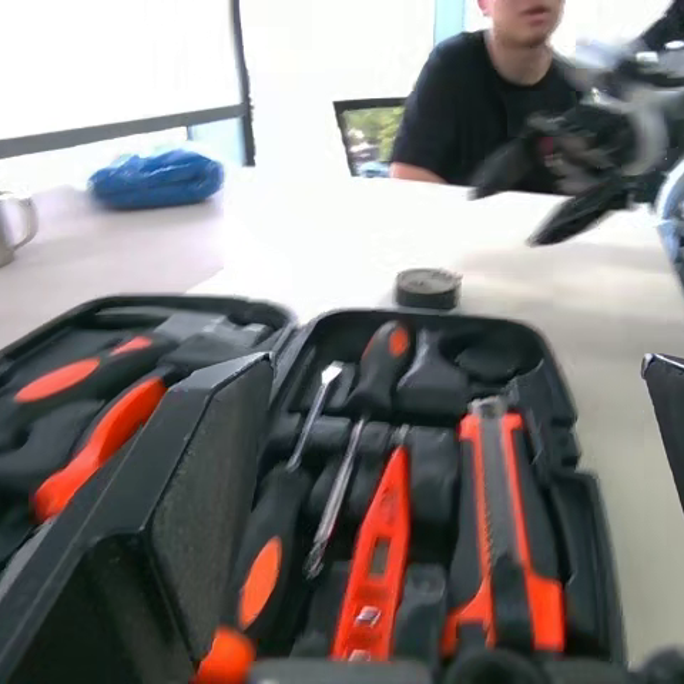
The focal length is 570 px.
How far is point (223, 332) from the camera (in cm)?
33.4
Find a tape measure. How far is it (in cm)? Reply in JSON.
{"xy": [423, 288], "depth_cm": 43.2}
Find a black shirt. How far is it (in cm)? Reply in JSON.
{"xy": [462, 113], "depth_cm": 103.7}
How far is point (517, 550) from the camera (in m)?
0.20
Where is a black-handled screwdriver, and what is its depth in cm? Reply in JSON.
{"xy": [389, 349], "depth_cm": 31.3}
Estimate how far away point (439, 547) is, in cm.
21.0
